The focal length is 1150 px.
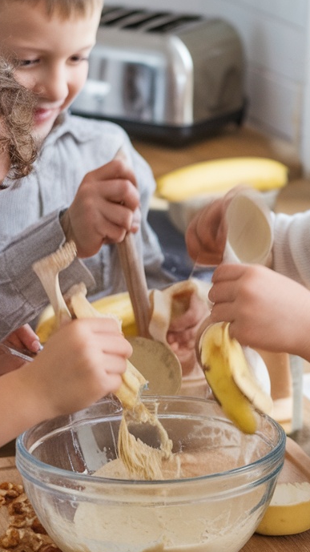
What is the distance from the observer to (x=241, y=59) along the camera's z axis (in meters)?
2.71

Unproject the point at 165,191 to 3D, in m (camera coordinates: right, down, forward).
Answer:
(0.02, -0.15, 2.09)

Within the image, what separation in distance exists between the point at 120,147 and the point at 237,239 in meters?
0.51

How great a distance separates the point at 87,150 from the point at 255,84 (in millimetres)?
1182

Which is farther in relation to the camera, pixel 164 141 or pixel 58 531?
pixel 164 141

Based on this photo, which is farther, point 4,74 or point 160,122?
point 160,122

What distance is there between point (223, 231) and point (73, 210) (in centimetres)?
17

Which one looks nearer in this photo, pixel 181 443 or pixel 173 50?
pixel 181 443

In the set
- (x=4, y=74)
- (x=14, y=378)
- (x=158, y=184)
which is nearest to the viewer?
(x=14, y=378)

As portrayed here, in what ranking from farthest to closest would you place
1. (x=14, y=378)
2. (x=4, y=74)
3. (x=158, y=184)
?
(x=158, y=184)
(x=4, y=74)
(x=14, y=378)

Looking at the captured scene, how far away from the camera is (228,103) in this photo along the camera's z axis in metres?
2.72

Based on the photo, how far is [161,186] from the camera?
6.94ft

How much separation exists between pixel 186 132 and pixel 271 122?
0.26 m

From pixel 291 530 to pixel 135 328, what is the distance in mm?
316

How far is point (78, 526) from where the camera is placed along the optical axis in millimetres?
925

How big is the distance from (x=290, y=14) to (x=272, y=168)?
525 millimetres

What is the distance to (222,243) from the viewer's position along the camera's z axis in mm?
1282

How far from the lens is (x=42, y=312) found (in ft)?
4.88

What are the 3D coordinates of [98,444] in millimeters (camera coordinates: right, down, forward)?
(-53, 160, 1084)

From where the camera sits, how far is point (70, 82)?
1.49m

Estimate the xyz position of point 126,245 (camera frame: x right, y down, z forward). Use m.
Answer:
(-0.03, -0.03, 1.23)

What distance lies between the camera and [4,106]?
0.99 m

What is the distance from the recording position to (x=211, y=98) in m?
2.65
